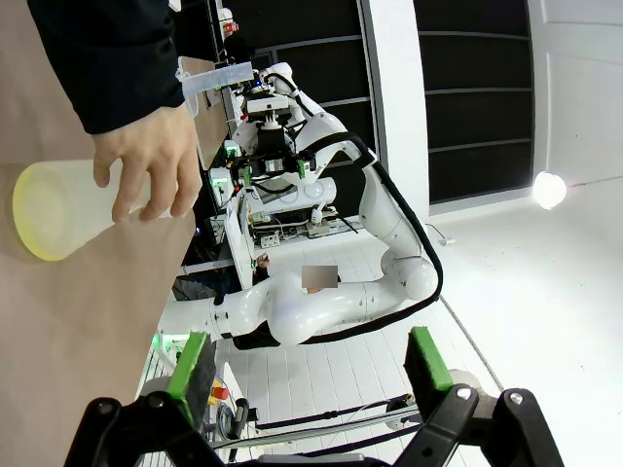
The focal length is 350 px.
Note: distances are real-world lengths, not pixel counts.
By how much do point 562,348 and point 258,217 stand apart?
3.075 meters

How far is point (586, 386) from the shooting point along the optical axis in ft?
6.969

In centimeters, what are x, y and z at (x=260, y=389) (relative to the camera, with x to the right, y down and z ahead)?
(-44.6, 135.5, 297.8)

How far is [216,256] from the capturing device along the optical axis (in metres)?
2.355

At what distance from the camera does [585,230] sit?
13.196 feet

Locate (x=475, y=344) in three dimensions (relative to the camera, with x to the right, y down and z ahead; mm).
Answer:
(1538, 973, 2926)

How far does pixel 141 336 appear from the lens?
0.485 metres

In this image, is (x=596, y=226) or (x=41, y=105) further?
(x=596, y=226)

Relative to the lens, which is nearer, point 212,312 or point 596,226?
point 212,312

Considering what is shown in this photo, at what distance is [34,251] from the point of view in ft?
0.903

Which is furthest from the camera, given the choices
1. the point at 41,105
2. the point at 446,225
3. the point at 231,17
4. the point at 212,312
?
the point at 446,225

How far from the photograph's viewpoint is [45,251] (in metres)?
0.292

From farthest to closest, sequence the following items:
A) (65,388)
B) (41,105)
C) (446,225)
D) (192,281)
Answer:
1. (446,225)
2. (192,281)
3. (41,105)
4. (65,388)

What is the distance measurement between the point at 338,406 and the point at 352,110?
370.5cm

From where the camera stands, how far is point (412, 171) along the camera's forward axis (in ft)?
15.832

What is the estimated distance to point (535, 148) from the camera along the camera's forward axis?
4916 mm

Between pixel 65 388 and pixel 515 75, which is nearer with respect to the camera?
pixel 65 388

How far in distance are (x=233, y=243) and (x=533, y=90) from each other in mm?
5271

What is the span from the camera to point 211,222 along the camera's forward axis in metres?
2.489

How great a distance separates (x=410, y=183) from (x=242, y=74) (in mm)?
4649

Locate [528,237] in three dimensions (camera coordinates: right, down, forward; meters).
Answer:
(3.002, -0.029, 4.208)

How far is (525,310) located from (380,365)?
164.4 cm

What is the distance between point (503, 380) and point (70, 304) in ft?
10.248
